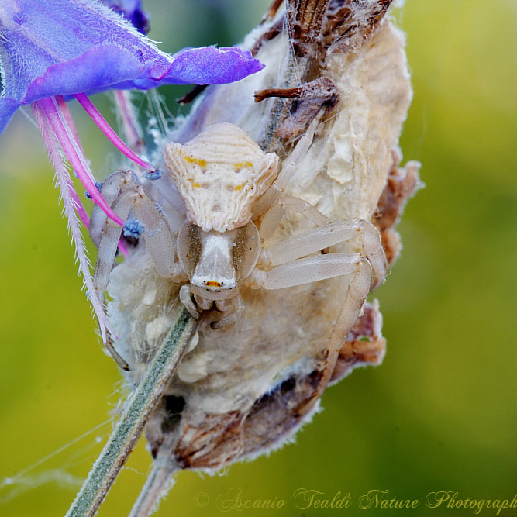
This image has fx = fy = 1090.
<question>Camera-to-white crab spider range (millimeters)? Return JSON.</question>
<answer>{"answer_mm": 51}</answer>
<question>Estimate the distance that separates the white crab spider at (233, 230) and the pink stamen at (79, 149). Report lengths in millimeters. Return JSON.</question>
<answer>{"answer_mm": 8}</answer>
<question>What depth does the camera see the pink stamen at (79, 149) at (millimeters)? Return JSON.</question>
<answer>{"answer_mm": 52}</answer>
